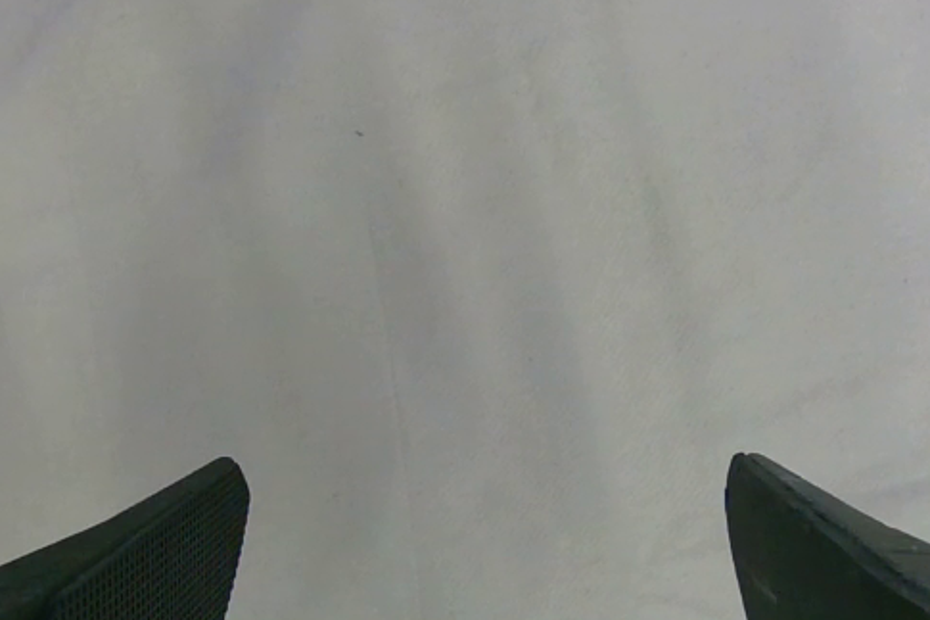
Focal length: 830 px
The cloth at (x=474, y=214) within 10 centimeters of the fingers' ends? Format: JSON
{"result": false}

